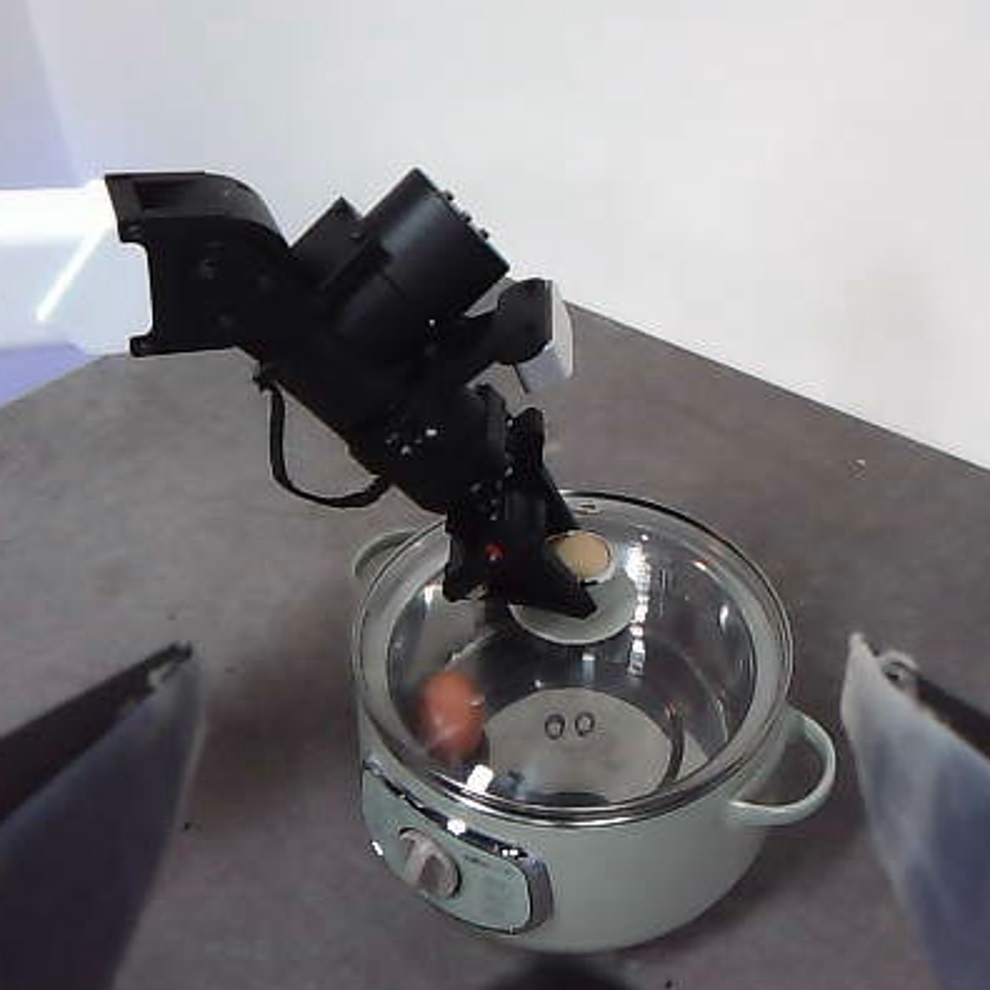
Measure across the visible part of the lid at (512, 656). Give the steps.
Physical span ≈ 23.6 cm
Opposite edges: (356, 656), (788, 656)
Apparent span = 788 − 356 = 432 px
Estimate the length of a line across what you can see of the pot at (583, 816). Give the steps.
Physical span ≈ 22.9 cm
Opposite edges: (364, 772), (791, 676)
Apparent span = √((791 − 364)² + (772 − 676)²) = 438 px
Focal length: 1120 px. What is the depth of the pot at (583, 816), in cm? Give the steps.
Distance = focal length × physical span / apparent span = 1120 × 22.9 / 438 = 58.6 cm
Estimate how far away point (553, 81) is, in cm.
100.9
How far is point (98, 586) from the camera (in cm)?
83.1
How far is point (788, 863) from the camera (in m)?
0.661
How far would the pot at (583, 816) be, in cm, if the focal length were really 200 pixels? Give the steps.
Distance = focal length × physical span / apparent span = 200 × 22.9 / 438 = 10.5 cm
